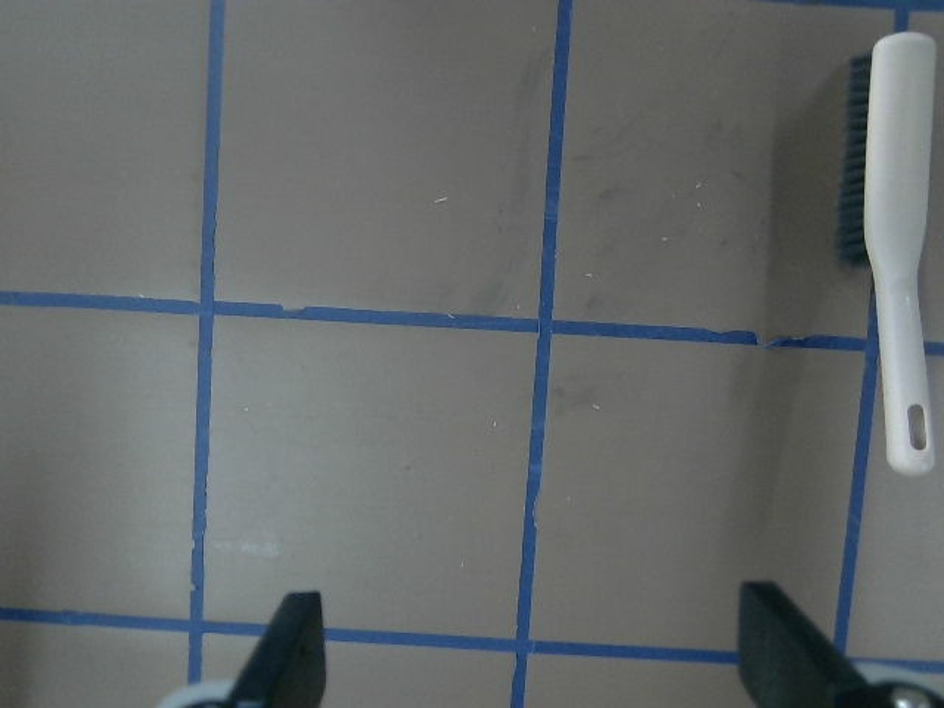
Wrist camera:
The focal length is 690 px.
Compute the distance from the fingertips to the brush handle seen at <903, 58>.
A. 92.4 centimetres B. 44.3 centimetres C. 192.5 centimetres D. 21.3 centimetres
=> B
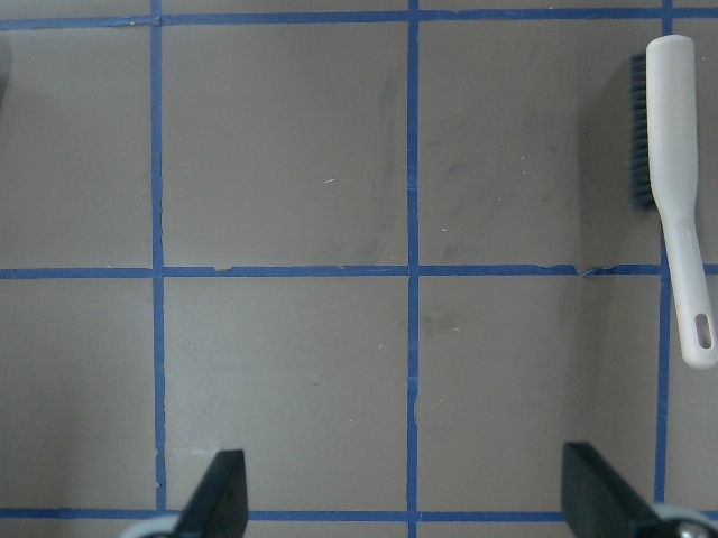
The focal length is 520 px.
Compute the distance from the fingertips to the brush handle seen at <669, 55>.
A. 43.4 centimetres B. 22.6 centimetres
=> A
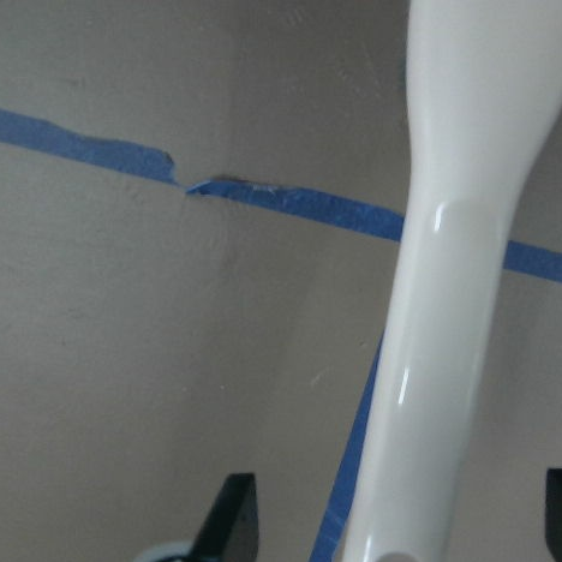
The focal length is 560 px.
Compute the distance from the fingertips to the brush handle seen at <491, 63>.
A. 50.4 centimetres B. 11.5 centimetres C. 5.5 centimetres D. 24.1 centimetres
=> B
